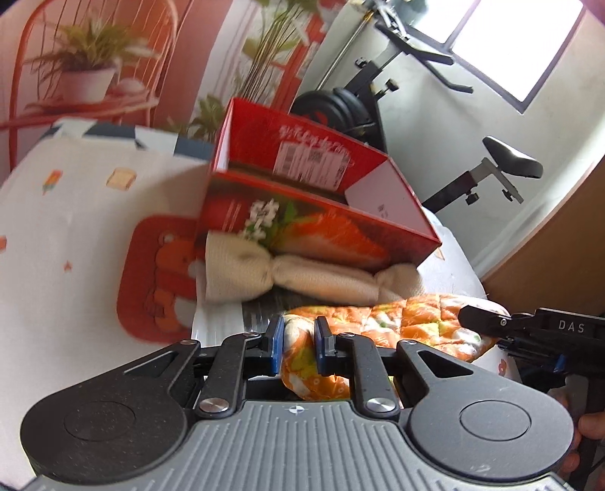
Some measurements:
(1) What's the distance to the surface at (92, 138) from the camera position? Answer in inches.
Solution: 14.2
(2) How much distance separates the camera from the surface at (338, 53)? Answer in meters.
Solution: 1.237
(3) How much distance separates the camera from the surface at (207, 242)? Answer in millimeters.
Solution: 278
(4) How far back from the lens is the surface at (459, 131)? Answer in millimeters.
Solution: 1025
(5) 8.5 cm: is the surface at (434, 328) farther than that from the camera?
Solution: yes
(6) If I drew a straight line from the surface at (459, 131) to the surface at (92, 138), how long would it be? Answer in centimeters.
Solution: 131.6
